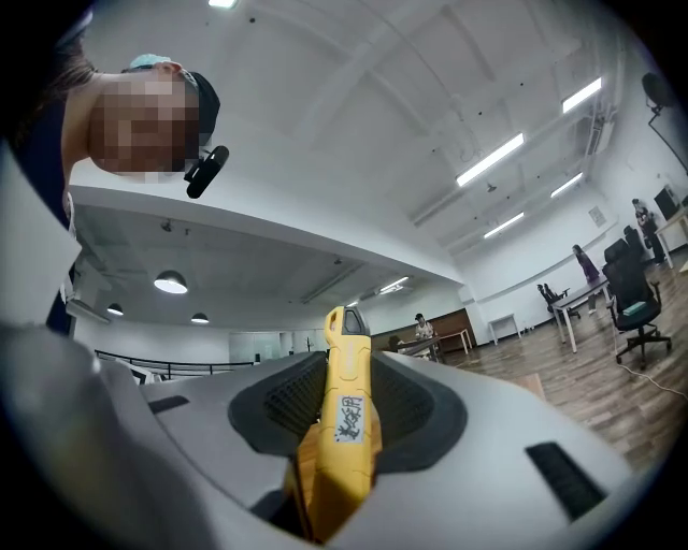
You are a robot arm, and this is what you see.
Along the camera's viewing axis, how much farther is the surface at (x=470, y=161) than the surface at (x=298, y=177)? Roughly 0.72 meters.
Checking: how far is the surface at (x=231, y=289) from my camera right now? That's 5.89 meters.
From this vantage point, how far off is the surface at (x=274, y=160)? Looks like 1.80 meters.
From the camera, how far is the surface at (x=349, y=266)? It's about 5.90 meters away.
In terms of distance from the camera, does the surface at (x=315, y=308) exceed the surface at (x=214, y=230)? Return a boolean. true
